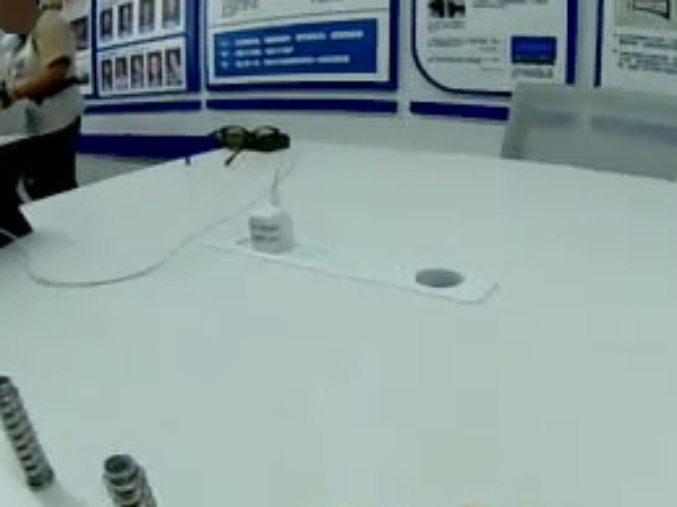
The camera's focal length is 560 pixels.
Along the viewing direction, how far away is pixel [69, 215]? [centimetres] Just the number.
71

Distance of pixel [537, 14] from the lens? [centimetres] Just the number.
185

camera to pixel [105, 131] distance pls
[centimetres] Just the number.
358

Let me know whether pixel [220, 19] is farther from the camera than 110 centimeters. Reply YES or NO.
YES.

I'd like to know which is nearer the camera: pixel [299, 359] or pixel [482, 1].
pixel [299, 359]

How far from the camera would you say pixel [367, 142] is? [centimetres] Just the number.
246

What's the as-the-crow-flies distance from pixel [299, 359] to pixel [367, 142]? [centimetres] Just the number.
220

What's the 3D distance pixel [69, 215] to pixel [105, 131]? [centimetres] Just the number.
324

